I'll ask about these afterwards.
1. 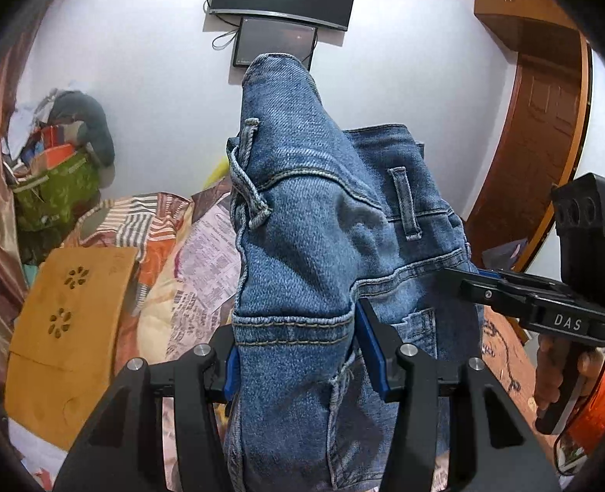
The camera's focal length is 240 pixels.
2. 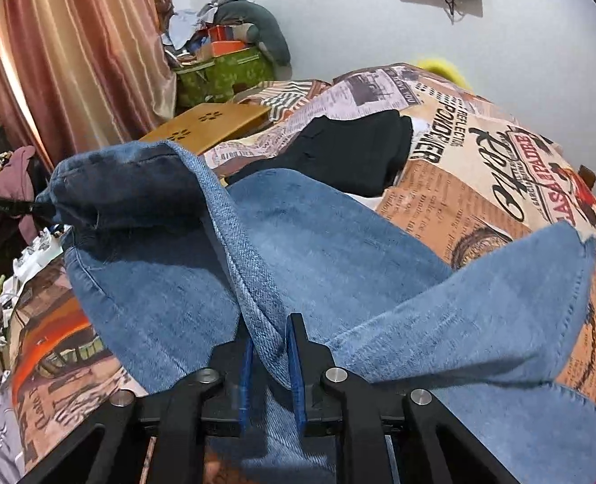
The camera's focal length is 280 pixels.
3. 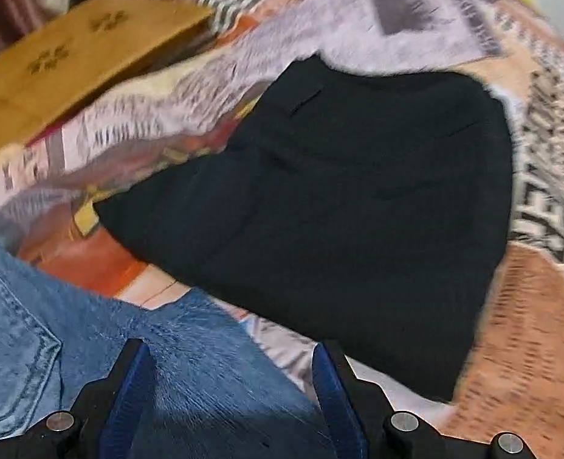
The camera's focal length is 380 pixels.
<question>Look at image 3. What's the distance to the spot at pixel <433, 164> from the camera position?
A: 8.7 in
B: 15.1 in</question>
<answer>A</answer>
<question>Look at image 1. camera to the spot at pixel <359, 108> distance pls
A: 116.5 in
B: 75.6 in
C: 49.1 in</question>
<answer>C</answer>
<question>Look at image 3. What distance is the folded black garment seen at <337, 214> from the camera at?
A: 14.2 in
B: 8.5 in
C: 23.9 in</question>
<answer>B</answer>
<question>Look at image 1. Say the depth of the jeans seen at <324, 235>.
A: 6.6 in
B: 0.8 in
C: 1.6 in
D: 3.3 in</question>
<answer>D</answer>
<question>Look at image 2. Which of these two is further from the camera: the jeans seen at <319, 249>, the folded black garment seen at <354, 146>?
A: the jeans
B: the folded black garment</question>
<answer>B</answer>
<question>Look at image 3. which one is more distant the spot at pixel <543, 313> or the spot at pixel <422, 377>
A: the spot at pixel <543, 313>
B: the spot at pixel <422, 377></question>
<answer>A</answer>
